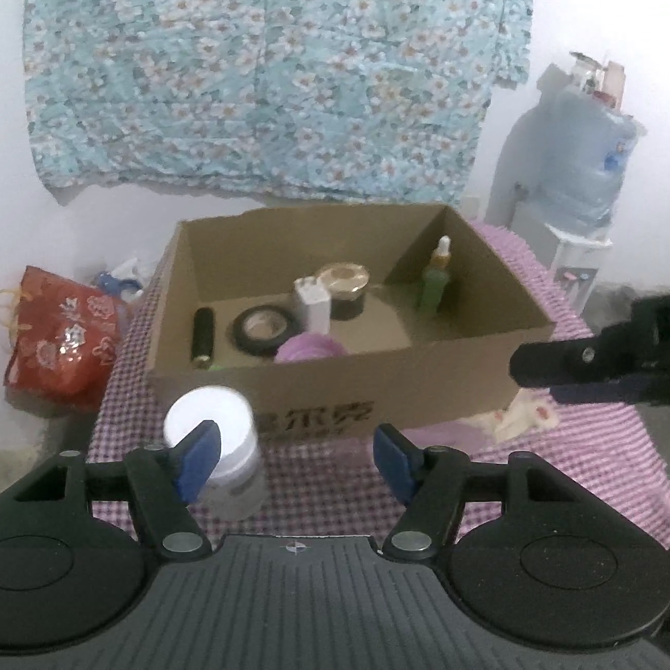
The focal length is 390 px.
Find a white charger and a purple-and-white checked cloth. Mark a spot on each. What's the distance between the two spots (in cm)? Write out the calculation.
White charger: pixel (312, 299), depth ≈ 37.2 cm
Purple-and-white checked cloth: pixel (326, 487), depth ≈ 29.3 cm
Gap in the image plane ≈ 15.5 cm
Depth gap = 37.2 - 29.3 = 7.9 cm
Distance = √(gap in the image plane² + depth gap²) = √(15.5² + 7.9²) = 17.4 cm
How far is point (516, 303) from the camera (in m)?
0.298
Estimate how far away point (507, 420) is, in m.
0.332
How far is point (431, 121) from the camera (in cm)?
85.5
